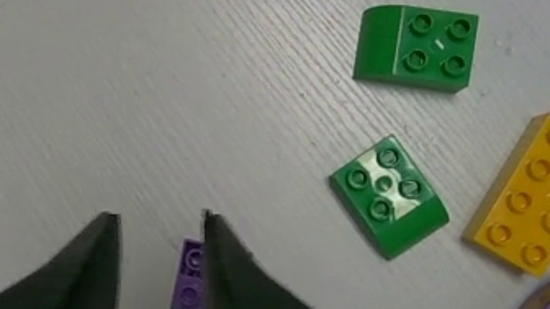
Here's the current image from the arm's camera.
If you rotated the image a half turn, which side of the purple lego at [189, 296] would the small green four-stud plastic brick at [413, 46] be on, left or right?
left
Which way, rightward or leftward in the camera's view, must the small green four-stud plastic brick at [413, 46] be slid to knock into the purple lego at [189, 296]?
leftward
